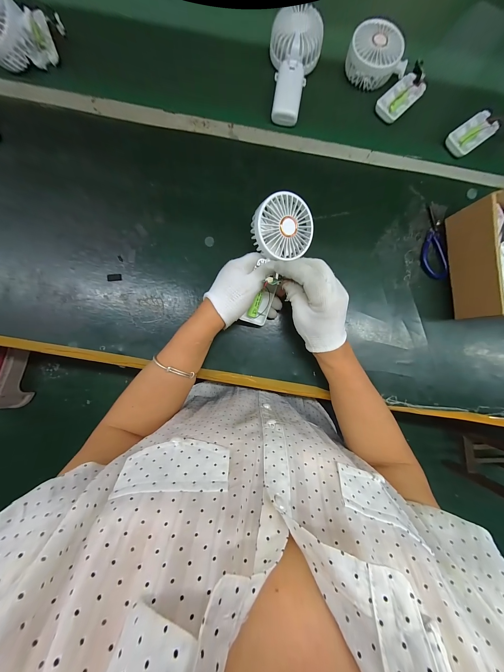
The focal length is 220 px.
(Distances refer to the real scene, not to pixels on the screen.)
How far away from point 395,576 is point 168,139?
0.568m

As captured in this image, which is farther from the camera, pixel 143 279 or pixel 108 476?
pixel 143 279

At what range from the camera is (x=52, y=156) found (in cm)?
37.1

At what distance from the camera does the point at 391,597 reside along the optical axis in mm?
126

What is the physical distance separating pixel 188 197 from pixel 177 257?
0.335 ft

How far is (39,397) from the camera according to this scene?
101.6 cm

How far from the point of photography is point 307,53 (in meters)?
0.375

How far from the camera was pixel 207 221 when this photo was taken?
0.380 m

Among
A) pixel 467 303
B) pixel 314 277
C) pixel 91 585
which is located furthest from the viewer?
pixel 467 303

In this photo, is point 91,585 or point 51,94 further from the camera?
point 51,94

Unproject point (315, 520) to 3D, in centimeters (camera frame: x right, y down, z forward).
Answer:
(5.3, 15.5, 18.9)

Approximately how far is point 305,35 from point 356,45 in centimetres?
8.6

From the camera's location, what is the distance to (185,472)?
0.190 metres

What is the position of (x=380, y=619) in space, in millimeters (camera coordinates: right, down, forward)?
(71, 156, 124)

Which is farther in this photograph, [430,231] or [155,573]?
[430,231]

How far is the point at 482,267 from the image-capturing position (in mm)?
323

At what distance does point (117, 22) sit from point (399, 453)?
890 mm

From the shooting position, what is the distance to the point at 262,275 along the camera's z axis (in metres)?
0.309

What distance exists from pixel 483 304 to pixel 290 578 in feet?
1.358

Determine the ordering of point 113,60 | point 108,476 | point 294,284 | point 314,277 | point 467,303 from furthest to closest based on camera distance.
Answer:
1. point 113,60
2. point 467,303
3. point 294,284
4. point 314,277
5. point 108,476

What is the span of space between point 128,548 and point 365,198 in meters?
0.510

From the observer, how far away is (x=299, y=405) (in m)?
0.468

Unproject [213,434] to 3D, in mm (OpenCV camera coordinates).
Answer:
(-40, 102, 232)
